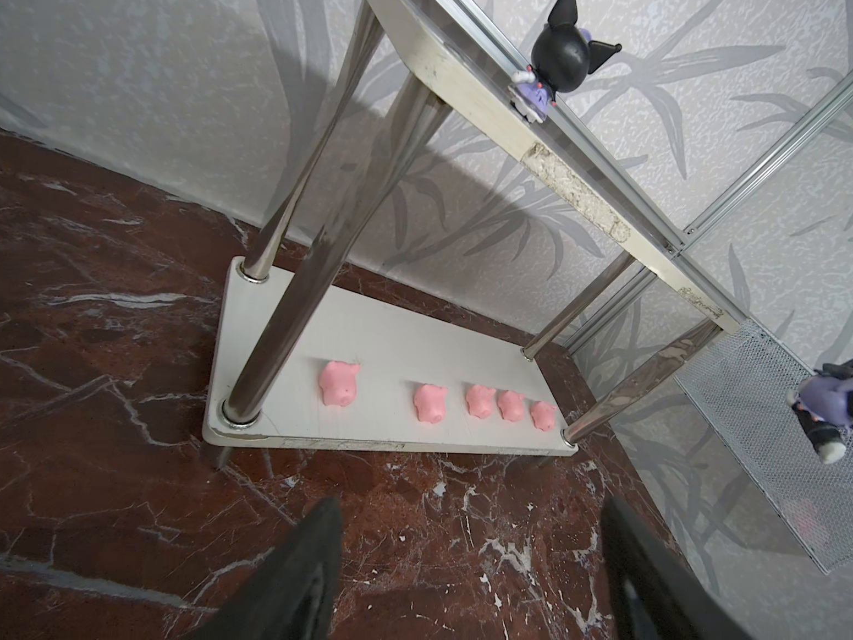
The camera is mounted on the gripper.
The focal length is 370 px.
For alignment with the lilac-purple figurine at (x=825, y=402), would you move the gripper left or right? right
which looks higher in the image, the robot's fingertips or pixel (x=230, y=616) the robot's fingertips
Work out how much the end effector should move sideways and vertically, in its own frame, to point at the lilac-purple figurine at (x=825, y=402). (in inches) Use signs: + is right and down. [9.2, 2.9]
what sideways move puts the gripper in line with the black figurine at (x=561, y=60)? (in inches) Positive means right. 2.1
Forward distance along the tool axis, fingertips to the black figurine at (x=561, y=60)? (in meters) 0.199
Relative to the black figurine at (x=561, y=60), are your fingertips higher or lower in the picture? lower
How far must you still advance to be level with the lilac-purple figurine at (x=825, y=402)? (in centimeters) 12.9
